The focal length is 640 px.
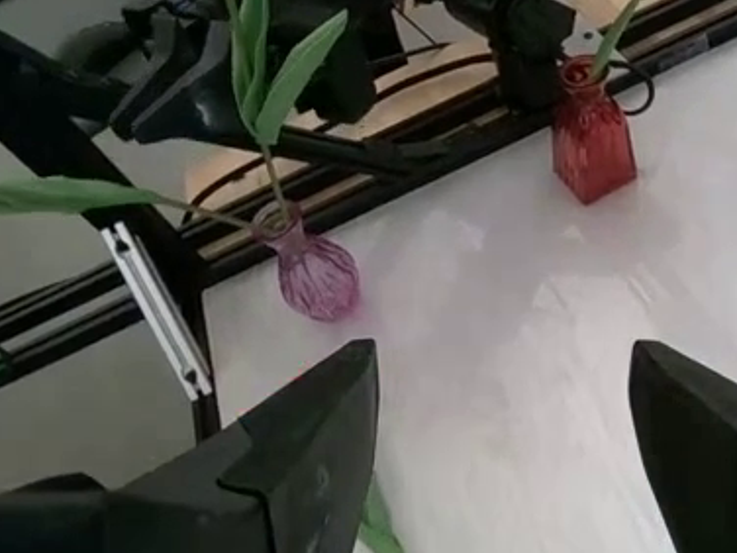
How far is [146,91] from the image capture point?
1.165 feet

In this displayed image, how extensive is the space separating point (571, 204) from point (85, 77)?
37.0 centimetres

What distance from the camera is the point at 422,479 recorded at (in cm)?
42.5

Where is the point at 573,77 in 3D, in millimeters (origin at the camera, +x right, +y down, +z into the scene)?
(156, -152, 464)

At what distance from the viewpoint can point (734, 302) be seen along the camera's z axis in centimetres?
41.1

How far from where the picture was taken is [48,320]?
0.638 meters

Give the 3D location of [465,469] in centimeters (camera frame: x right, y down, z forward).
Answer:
(6.5, 12.8, 41.8)

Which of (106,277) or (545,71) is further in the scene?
(106,277)

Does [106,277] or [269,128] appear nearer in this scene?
[269,128]

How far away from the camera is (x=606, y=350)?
1.405 ft

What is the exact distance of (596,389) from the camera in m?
0.414

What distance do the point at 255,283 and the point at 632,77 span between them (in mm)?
394

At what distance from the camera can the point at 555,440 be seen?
0.406m

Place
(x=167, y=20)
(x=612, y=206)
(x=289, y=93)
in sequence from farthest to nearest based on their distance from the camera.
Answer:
1. (x=612, y=206)
2. (x=167, y=20)
3. (x=289, y=93)

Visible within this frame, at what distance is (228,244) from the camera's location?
0.611m

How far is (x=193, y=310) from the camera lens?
1.922 feet

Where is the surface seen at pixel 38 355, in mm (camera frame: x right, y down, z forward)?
(-295, 71, 610)

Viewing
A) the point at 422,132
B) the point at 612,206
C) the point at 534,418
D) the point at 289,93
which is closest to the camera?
the point at 289,93

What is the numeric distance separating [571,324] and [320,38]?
10.42 inches

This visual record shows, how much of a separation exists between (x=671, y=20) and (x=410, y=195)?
1.005 feet

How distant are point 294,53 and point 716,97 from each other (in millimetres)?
393

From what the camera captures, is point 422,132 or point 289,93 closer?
point 289,93

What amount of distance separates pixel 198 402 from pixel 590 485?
0.313 metres
